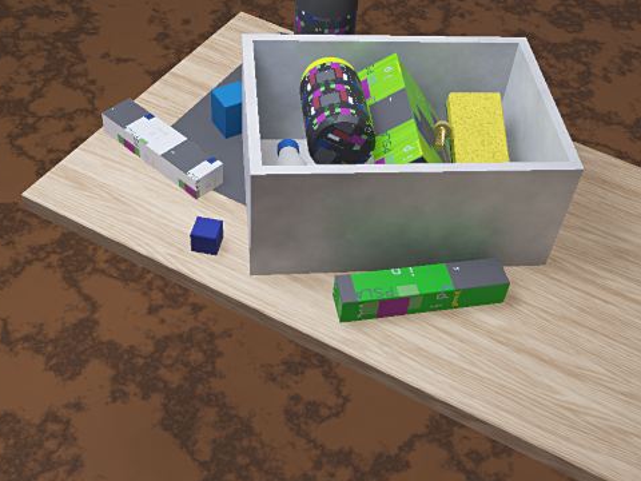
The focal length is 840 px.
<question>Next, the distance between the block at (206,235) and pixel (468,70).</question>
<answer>about 423 mm</answer>
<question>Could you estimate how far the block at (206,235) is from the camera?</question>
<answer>about 1027 mm</answer>
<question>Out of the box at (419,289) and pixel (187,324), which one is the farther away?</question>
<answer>pixel (187,324)</answer>
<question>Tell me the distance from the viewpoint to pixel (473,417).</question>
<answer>about 923 mm</answer>
